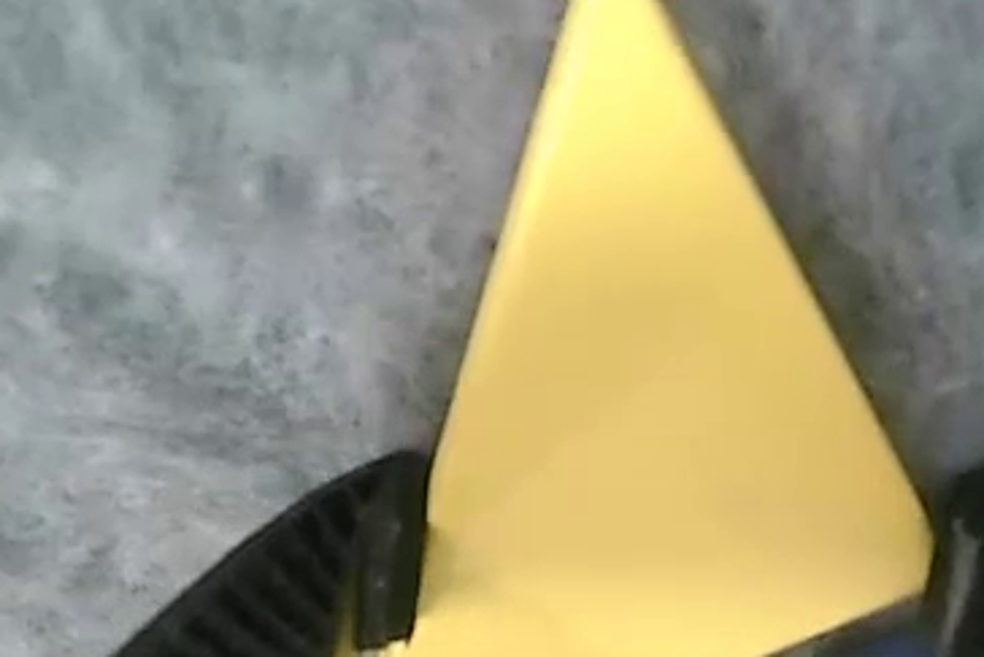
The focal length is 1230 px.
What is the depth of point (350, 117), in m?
0.101
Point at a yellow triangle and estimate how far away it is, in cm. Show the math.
Position in the image: (674, 496)
Edge pixels: (463, 362), (908, 486)
Size in the image = sqrt((908 - 463)^2 + (486 - 362)^2) = 462 px
Real size: about 4.1 cm
Depth = focal length * real size / size in the image = 1230 * 4.1 / 462 = 10.9 cm
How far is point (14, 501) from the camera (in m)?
0.122
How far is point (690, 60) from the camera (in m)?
0.094
